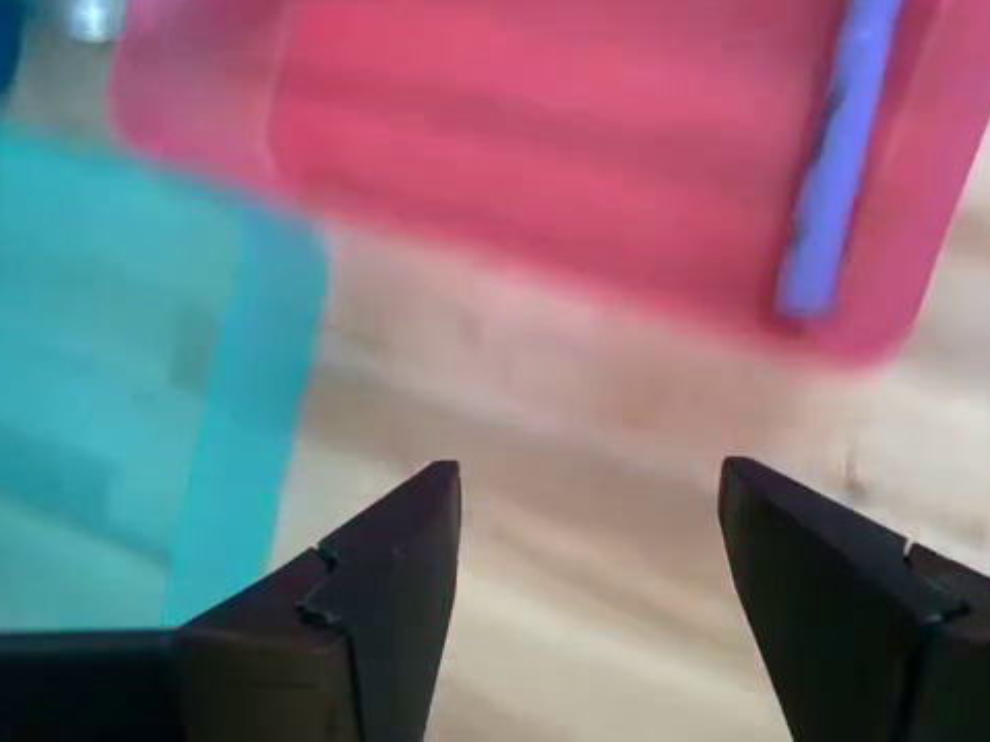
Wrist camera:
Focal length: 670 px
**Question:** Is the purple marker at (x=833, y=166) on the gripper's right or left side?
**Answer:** Right

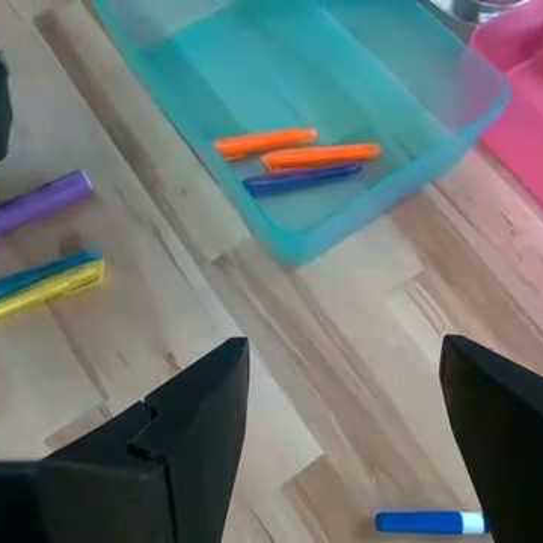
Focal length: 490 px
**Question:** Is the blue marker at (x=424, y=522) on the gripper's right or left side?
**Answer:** Right

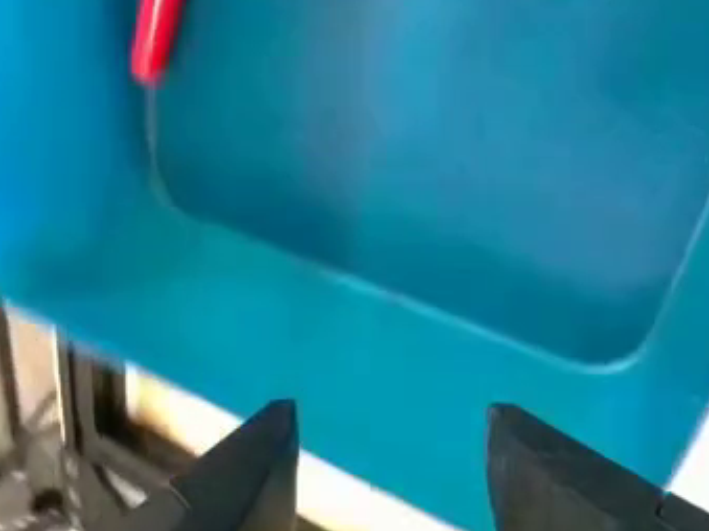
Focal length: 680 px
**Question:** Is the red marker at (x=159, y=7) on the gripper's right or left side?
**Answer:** Left

